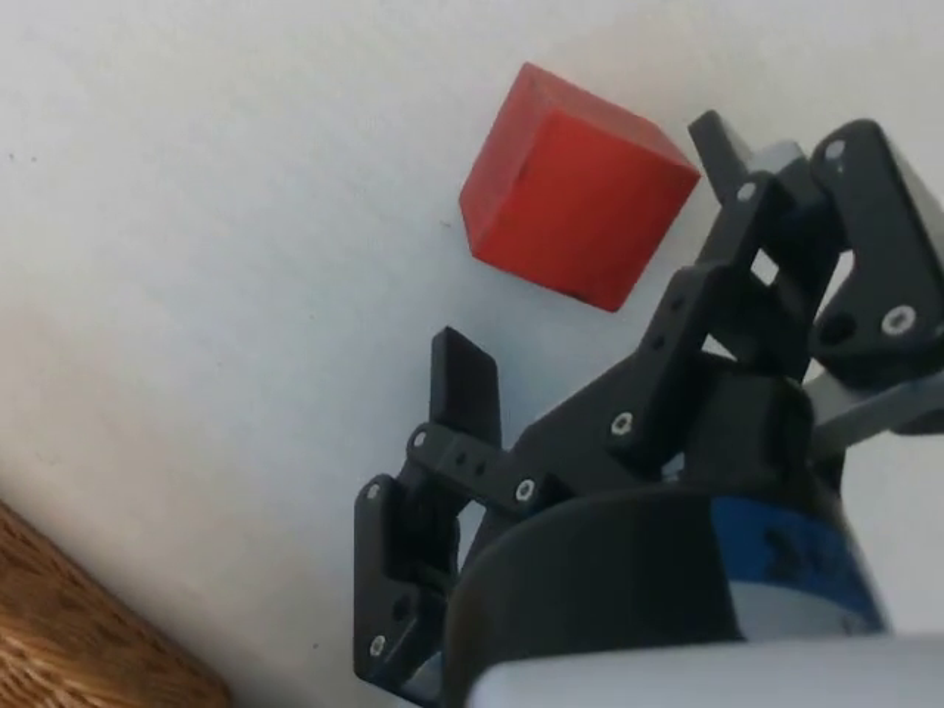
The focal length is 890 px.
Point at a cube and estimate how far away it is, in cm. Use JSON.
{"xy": [574, 191], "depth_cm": 24.9}
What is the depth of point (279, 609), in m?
0.391
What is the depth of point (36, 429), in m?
0.330
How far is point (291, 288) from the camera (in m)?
0.311
